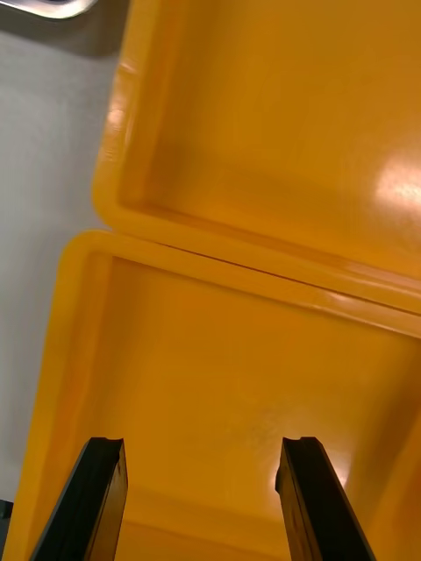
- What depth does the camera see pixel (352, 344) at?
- 303 mm
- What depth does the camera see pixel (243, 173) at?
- 273 mm
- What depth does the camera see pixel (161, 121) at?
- 264 mm
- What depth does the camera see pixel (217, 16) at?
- 249 mm
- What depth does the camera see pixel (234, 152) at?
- 269 mm
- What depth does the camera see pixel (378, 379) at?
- 310 mm
